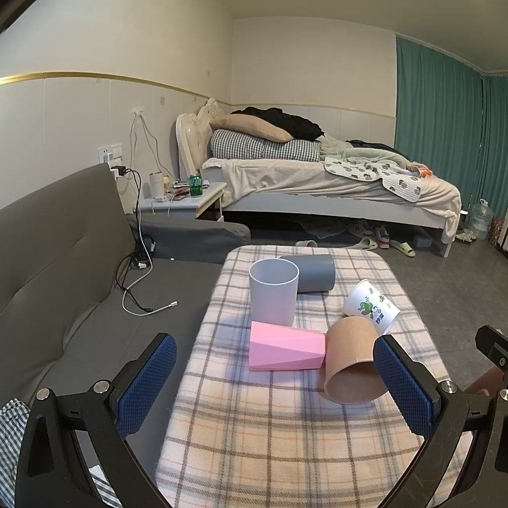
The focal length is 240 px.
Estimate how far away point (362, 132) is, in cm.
249.8
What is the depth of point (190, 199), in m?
1.13
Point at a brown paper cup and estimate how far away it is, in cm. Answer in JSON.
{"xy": [353, 380], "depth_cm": 28.6}
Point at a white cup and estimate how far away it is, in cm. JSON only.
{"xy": [273, 276], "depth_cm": 37.0}
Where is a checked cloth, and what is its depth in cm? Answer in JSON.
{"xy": [249, 438], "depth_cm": 22.2}
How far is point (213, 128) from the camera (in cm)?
168.5
